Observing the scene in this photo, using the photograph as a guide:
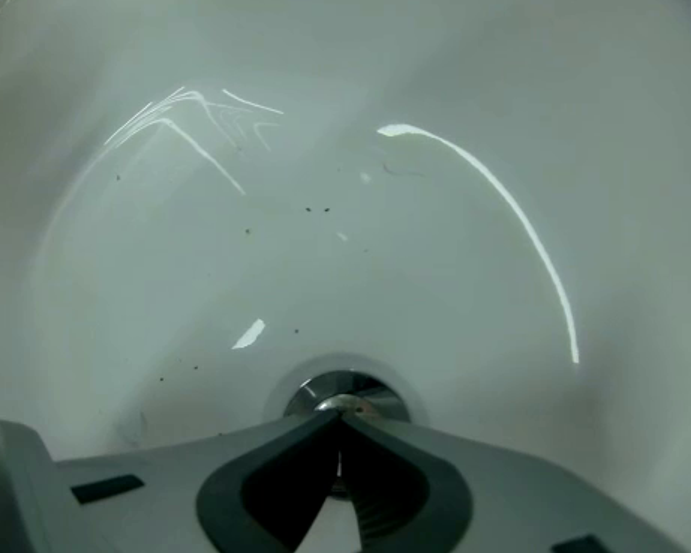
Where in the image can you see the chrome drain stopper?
(339, 397)

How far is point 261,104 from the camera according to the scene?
18.7 centimetres

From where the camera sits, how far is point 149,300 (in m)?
0.135

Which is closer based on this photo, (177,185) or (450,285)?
(450,285)

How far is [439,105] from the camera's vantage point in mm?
132

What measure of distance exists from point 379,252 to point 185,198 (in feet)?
0.554

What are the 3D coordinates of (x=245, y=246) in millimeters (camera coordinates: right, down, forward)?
(-68, -21, 146)

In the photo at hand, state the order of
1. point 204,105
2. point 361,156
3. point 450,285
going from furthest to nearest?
point 204,105 > point 361,156 > point 450,285

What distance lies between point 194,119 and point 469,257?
296 millimetres

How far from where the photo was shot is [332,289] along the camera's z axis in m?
0.127

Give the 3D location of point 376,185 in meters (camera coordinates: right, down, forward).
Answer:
(0.020, -0.058, 0.138)

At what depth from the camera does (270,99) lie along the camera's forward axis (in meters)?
0.187

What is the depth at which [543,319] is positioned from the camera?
0.098 m

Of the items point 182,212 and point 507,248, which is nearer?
point 507,248

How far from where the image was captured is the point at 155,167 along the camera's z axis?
0.184 metres

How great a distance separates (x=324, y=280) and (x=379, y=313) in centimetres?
3.7

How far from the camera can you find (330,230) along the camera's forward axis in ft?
0.461

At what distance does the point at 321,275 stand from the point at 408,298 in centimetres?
5.1
